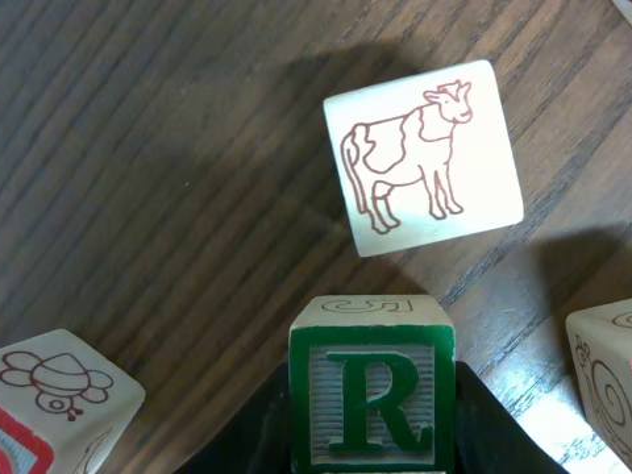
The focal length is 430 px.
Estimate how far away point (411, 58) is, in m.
0.103
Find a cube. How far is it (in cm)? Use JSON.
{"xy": [370, 360], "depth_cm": 7.8}
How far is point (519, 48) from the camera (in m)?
0.101
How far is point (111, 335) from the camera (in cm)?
11.2
